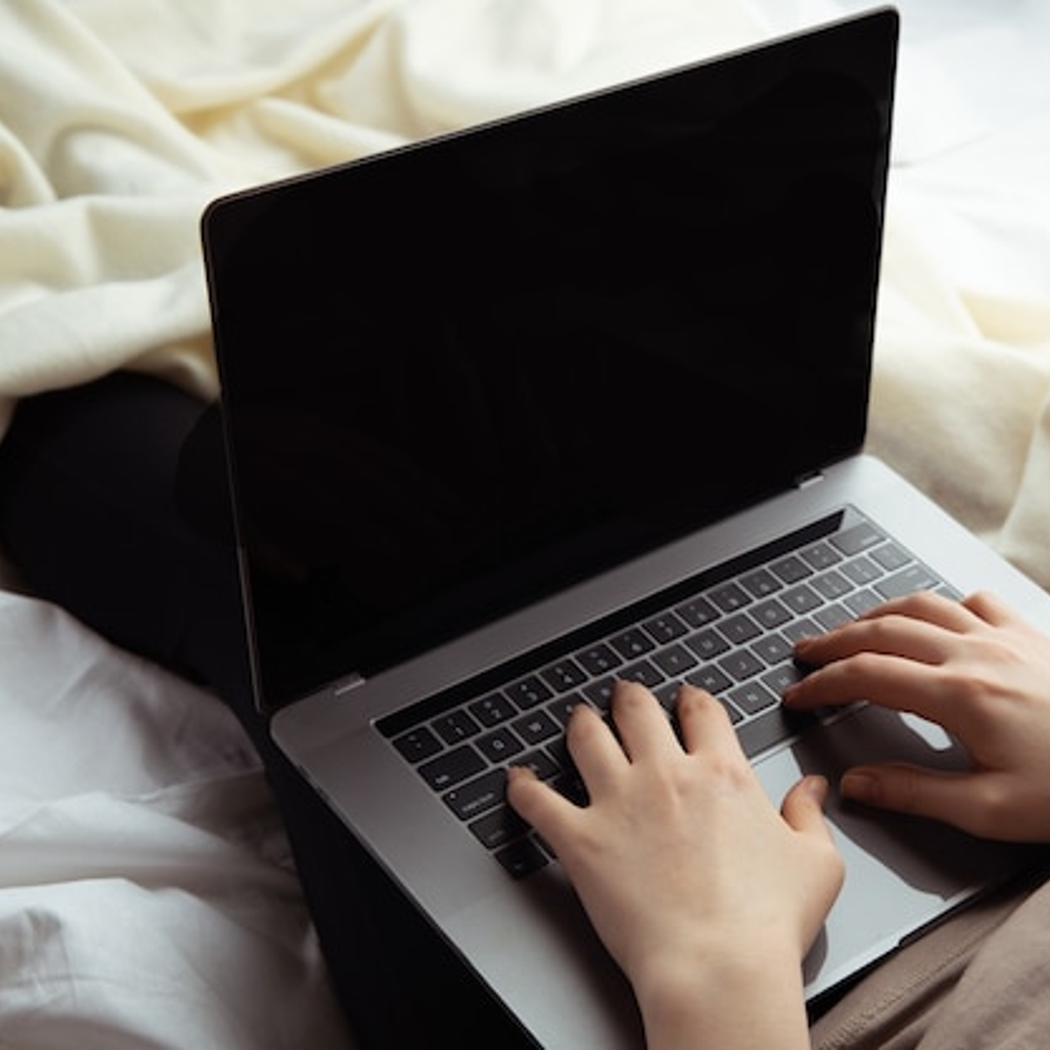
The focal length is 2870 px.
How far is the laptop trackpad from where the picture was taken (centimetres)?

124 cm

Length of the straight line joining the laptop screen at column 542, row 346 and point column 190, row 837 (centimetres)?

28 cm

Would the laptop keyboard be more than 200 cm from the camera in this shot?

No

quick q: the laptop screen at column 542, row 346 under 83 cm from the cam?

No

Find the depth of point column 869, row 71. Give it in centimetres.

132 cm

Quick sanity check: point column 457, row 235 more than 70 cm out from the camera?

Yes

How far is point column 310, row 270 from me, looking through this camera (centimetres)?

118 cm

